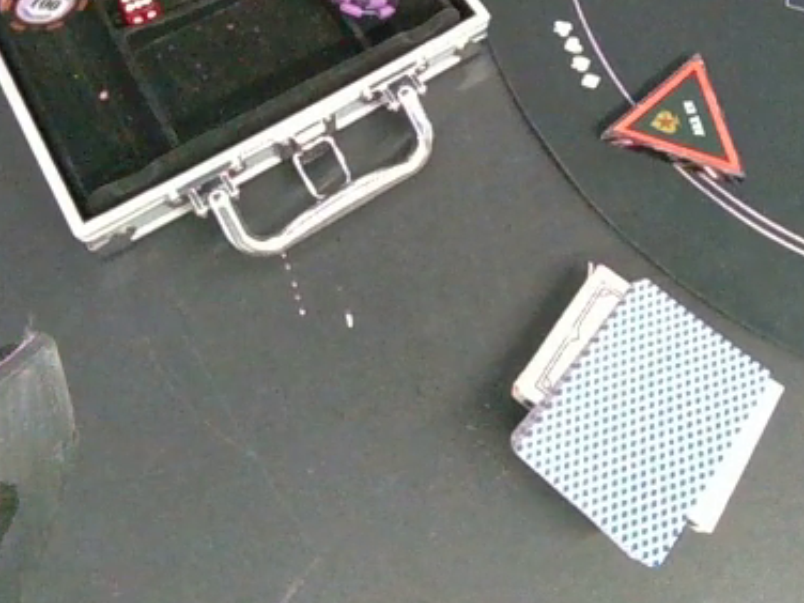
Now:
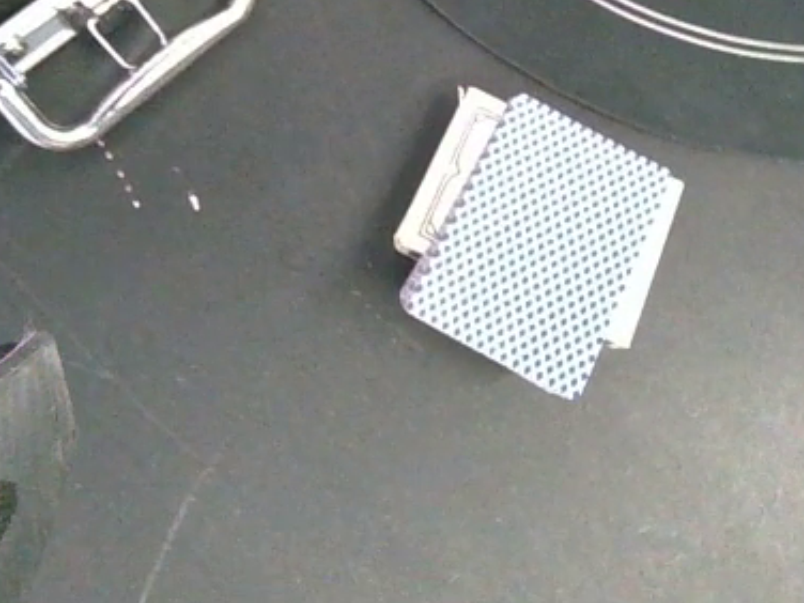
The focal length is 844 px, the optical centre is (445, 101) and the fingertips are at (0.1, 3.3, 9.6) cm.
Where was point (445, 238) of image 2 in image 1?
[559, 394]
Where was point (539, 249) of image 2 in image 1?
[641, 421]
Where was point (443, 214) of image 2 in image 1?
[560, 372]
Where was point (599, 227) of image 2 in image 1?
[698, 412]
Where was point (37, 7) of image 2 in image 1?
[261, 137]
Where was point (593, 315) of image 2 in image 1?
[681, 492]
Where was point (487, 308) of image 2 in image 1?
[586, 465]
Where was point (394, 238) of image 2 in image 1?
[513, 386]
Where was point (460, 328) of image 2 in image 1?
[560, 477]
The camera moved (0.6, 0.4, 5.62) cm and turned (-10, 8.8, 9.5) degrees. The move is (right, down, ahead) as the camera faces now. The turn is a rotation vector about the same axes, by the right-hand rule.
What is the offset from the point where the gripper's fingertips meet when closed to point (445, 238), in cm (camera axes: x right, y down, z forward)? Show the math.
In image 1: (559, 394)
Lens distortion: small, but there's too little parallax to triangulate reliably
Depth ≈ 27.6 cm
Right of the camera = (x - centre x) × depth / focal length = (445 - 445) × 27.6 / 844 = 0.0 cm
Down from the camera = (y - centre y) × depth / focal length = (238 - 101) × 27.6 / 844 = 4.5 cm
From the fingertips = (right, down, depth) - fingertips = (0.0, 4.5, 27.6) - (0.1, 3.3, 9.6) = (-0.1, 1.2, 18.0) cm
Between the fingers? no
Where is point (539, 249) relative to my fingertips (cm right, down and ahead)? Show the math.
In image 1: (641, 421)
Lens distortion: small, but there's too little parallax to triangulate reliably
Depth ≈ 28.1 cm
Right of the camera = (x - centre x) × depth / focal length = (539 - 445) × 28.1 / 844 = 3.1 cm
Down from the camera = (y - centre y) × depth / focal length = (249 - 101) × 28.1 / 844 = 4.9 cm
From the fingertips = (right, down, depth) - fingertips = (3.1, 4.9, 28.1) - (0.1, 3.3, 9.6) = (3.0, 1.6, 18.5) cm
Between the fingers? no
